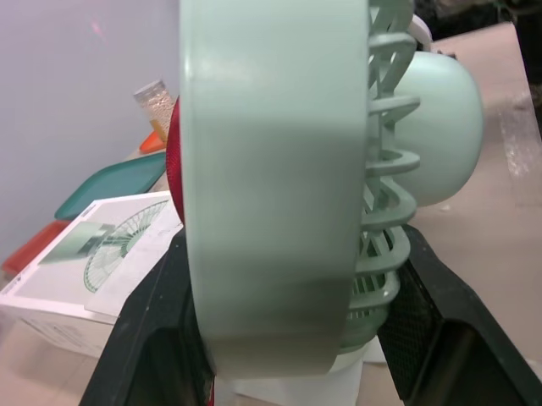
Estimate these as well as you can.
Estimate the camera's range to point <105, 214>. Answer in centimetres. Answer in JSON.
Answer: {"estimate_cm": 36.0}
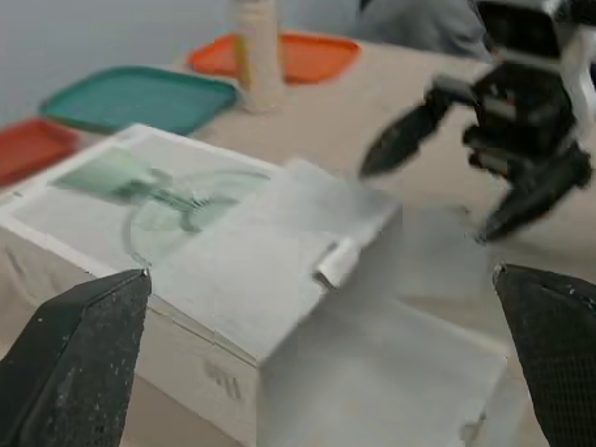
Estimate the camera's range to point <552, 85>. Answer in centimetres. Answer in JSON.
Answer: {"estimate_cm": 27.6}
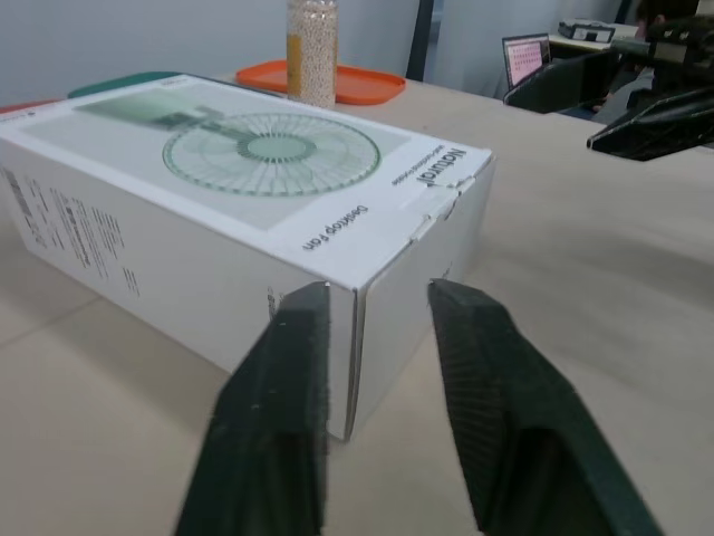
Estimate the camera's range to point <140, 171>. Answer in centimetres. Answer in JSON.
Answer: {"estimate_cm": 19.1}
